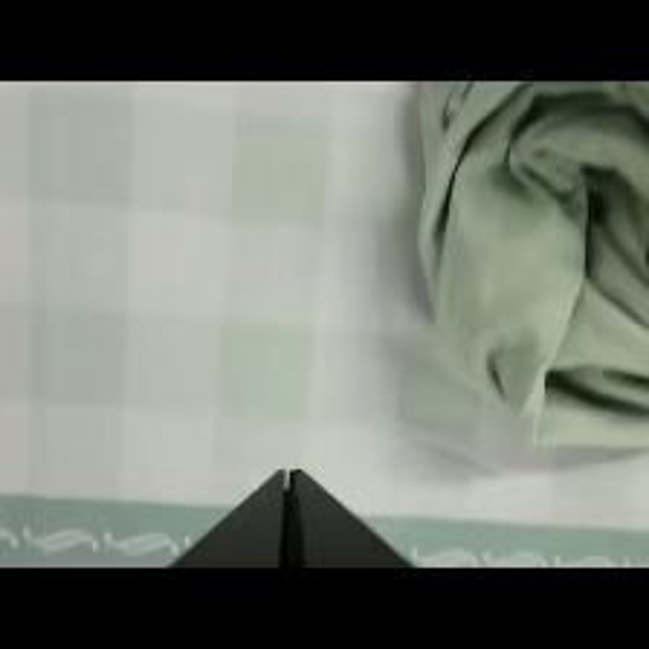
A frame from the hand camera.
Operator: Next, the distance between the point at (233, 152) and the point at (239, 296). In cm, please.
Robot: My estimate is 6.1 cm.
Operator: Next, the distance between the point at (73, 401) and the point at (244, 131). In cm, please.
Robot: My estimate is 13.9 cm.
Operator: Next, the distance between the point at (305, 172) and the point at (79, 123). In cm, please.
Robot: My estimate is 9.4 cm.
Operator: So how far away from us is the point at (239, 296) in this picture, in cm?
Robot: Estimated at 29.3 cm.
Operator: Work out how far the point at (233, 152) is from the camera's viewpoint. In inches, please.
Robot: Its depth is about 10.9 in.
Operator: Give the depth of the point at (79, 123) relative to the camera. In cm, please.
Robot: I'd say 26.8 cm.
